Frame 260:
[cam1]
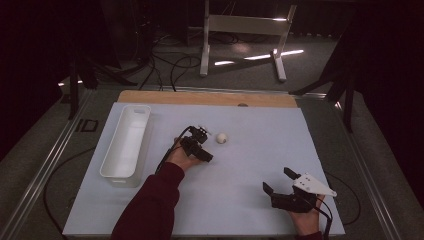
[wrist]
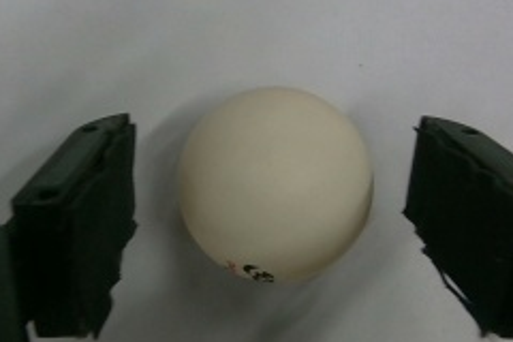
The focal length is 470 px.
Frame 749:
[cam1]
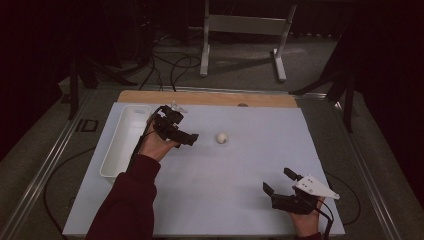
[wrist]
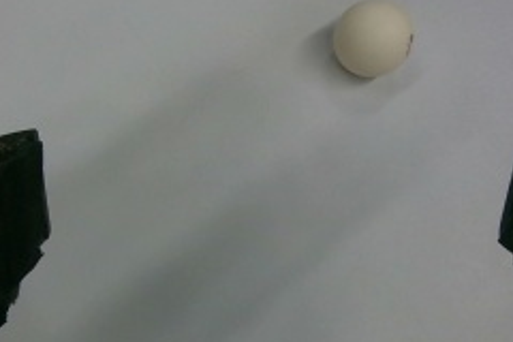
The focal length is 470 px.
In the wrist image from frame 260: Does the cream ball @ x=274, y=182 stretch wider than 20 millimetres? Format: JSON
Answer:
{"estimate": true}
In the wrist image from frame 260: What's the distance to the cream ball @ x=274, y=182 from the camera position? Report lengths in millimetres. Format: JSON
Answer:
{"estimate_mm": 81}
